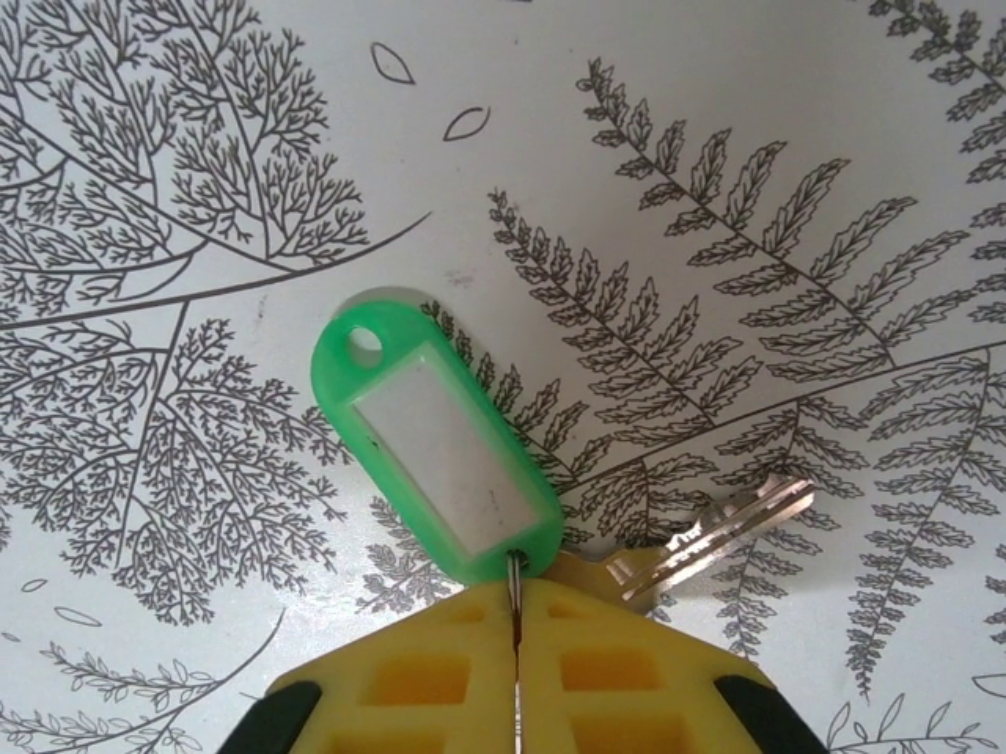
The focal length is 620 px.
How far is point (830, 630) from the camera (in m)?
0.10
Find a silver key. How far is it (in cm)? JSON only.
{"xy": [723, 531], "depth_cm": 9.2}
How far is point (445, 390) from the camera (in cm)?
9.1
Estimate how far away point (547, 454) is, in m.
0.09
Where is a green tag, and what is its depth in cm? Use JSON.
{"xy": [447, 440], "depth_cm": 9.3}
